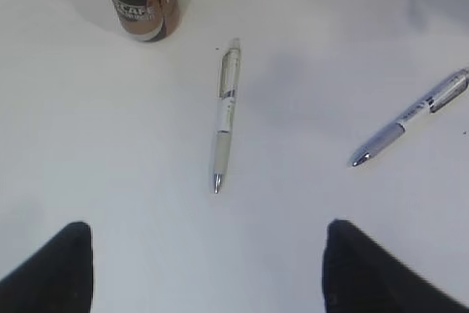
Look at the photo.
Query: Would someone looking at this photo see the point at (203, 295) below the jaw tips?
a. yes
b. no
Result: a.
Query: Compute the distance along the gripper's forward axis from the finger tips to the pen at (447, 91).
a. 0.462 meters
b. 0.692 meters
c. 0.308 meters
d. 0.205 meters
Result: c.
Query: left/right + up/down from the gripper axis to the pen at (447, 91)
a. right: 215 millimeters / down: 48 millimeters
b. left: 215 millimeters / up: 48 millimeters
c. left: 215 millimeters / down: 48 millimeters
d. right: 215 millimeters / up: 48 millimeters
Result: a.
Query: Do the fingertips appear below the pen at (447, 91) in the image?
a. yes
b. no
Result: a.
